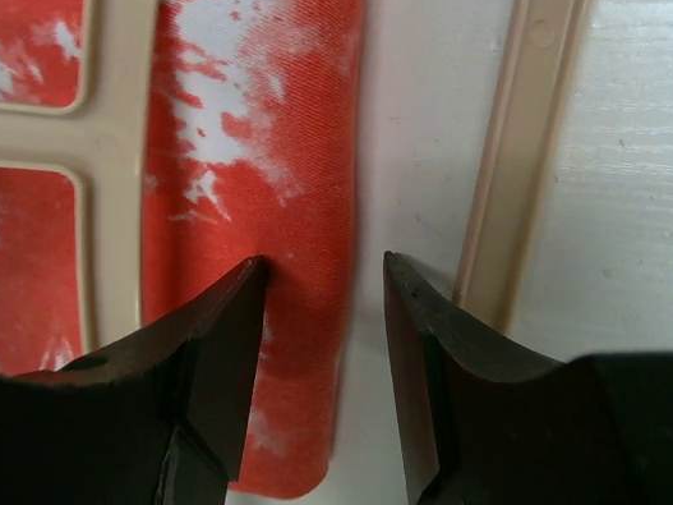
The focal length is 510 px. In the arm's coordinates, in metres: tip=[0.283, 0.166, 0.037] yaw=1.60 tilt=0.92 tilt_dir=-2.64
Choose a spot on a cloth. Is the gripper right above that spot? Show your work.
Cloth: pixel (250, 171)
Spot straight below the gripper: (324, 267)
Offset right in the picture: about -0.008 m
Offset up in the picture: about 0.028 m
Picture right, in the arm's axes = (cos(yaw), sin(yaw)) = (cos(1.60), sin(1.60)) = (-0.029, 1.000)
Picture up, in the arm's axes = (-sin(yaw), cos(yaw)) = (-1.000, -0.029)
Move = offset right * picture right + offset up * picture up = -0.008 * (-0.029, 1.000) + 0.028 * (-1.000, -0.029) = (-0.028, -0.009) m
Target = tip + move = (0.283, 0.166) + (-0.028, -0.009) = (0.255, 0.157) m
Length of the move = sqrt((-0.028)^2 + (-0.009)^2) = 0.029 m
Lined up (within 0.02 m)? 0.029 >= 0.02, so no
